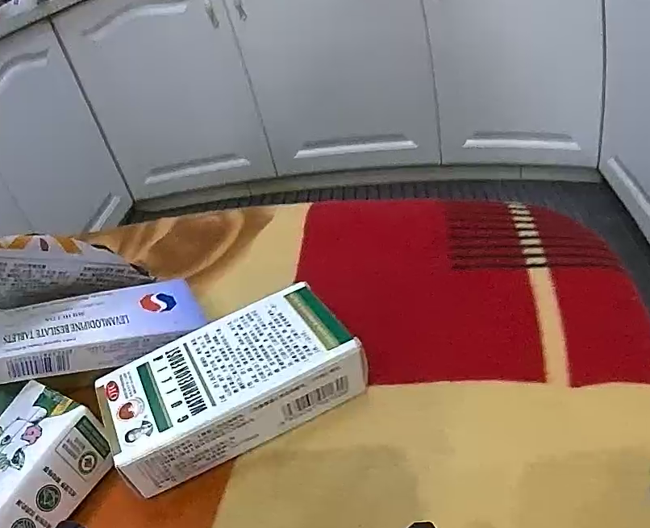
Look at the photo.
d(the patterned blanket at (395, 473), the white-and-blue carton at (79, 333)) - 15.1cm
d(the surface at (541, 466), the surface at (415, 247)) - 14.6cm
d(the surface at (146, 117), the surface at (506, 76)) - 96.1cm
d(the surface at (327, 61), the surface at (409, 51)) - 20.3cm
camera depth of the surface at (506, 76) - 117.5cm
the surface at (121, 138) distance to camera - 135.1cm
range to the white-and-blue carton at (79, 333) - 20.6cm
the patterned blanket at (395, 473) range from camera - 17.2cm
